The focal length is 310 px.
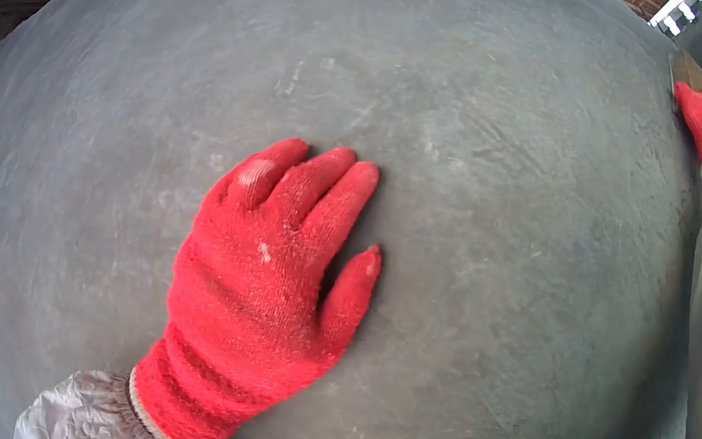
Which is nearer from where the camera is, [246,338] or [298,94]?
[246,338]

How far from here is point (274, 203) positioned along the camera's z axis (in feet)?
0.460

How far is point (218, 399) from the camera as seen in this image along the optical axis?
112 millimetres

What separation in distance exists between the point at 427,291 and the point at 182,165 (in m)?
0.183

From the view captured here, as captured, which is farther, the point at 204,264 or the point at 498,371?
the point at 498,371

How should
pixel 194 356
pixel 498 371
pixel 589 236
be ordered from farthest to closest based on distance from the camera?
pixel 589 236
pixel 498 371
pixel 194 356

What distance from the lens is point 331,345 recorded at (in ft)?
0.444

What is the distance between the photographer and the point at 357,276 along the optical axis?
15.4cm

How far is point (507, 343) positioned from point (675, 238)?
0.231m

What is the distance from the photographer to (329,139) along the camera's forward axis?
0.195 m

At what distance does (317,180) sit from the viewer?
6.02 inches

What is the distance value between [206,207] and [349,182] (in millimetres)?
76

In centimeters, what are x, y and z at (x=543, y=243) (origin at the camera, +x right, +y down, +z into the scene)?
(12.7, 1.5, 17.5)

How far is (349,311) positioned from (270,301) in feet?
0.132

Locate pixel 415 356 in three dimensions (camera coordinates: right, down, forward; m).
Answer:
(0.035, 0.078, 0.160)

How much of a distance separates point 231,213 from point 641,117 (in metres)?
0.385

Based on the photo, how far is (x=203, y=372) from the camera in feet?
0.374

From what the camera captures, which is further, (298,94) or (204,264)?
(298,94)

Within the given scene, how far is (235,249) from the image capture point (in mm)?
132

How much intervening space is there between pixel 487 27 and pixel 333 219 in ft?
0.767

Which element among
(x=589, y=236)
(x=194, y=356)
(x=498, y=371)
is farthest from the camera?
(x=589, y=236)

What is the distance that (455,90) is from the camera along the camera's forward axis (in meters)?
0.204

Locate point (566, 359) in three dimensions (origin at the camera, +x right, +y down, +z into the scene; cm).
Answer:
(14.3, 9.6, 15.4)
